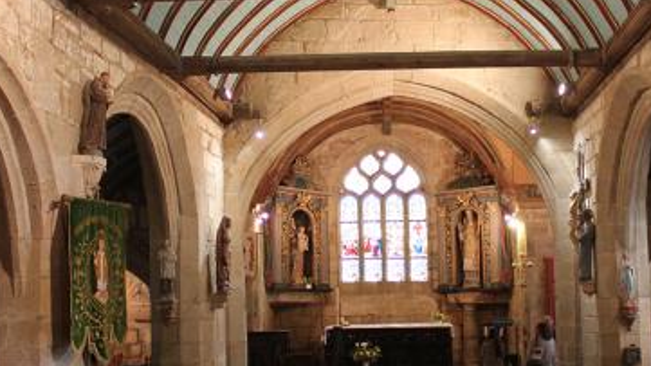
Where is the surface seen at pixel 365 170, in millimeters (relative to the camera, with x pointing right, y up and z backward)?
(947, 300, -24260)

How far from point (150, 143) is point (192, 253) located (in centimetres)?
184

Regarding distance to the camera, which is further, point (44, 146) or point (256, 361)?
point (256, 361)

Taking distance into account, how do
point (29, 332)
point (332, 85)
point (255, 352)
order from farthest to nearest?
point (255, 352) → point (332, 85) → point (29, 332)

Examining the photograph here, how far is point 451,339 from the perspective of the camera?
2073cm

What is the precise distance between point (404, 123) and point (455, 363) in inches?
218

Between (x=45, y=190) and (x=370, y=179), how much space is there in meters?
15.8

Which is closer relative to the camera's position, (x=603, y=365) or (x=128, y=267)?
(x=603, y=365)

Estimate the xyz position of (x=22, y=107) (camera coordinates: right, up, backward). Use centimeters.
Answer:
(-247, 62, -841)

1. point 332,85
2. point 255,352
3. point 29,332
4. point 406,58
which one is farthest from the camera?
point 255,352

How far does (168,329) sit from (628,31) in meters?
7.05

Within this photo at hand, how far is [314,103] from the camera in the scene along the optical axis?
1638cm

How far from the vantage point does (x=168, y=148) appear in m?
13.6

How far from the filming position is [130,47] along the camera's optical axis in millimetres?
11338

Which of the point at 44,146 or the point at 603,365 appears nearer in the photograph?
the point at 44,146

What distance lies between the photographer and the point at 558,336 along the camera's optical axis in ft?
53.6

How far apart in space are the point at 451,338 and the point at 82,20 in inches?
506

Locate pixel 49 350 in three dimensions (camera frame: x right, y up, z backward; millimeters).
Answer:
(-2319, -1411, -8603)

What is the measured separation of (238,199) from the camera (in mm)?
16433

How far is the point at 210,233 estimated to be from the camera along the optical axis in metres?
15.0

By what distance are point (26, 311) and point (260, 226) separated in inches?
537

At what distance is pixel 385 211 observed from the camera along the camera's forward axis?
24.1 meters

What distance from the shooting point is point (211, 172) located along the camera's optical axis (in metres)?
15.5
